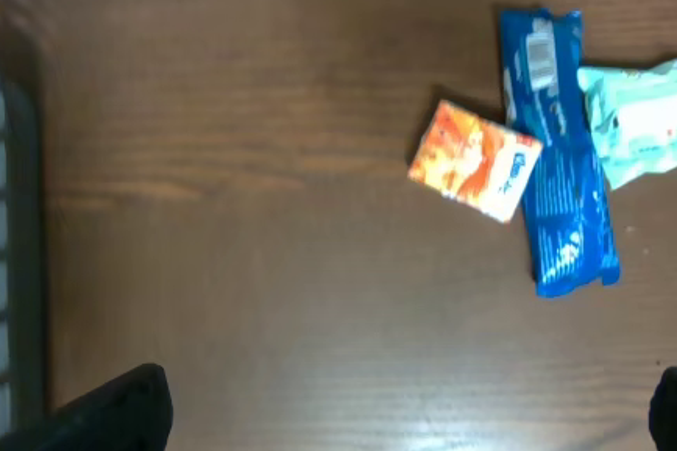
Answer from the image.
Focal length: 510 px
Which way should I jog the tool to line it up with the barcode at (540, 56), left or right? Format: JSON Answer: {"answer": "right"}
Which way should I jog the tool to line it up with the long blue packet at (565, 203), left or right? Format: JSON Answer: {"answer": "right"}
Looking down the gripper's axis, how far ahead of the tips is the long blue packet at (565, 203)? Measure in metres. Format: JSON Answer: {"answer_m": 0.211}
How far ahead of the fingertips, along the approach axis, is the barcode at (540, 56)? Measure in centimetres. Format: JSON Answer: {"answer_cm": 25.7}
